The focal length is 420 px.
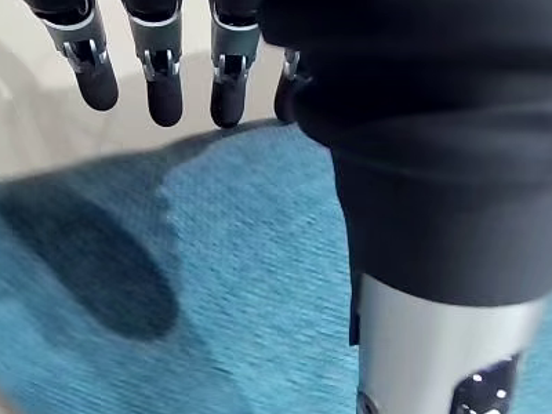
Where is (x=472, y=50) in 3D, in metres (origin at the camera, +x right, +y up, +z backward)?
(0.024, 0.019, -0.053)

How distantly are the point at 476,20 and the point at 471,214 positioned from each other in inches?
1.10

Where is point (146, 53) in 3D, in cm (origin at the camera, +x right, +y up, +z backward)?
(-4.7, 5.6, -14.6)

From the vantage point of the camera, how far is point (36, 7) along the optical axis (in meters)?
0.109

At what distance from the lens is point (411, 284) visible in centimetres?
7.6

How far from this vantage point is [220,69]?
0.509 ft

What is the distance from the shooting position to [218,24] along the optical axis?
0.140 m

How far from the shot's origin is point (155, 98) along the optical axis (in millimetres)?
155

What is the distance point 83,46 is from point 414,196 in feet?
0.405

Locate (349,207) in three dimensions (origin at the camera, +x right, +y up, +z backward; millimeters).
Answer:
(13, 0, -77)

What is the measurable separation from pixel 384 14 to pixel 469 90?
0.015 metres

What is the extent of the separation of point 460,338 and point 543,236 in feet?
0.075

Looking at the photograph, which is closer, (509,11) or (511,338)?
(509,11)

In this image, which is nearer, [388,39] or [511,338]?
[388,39]

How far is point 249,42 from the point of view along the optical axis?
145 mm

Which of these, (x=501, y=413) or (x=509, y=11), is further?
(x=501, y=413)

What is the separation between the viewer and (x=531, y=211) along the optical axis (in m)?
0.064

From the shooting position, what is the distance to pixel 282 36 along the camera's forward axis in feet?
0.210

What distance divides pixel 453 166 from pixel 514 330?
3.5 cm

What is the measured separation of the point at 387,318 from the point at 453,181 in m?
0.031

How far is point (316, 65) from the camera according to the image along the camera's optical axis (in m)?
0.064
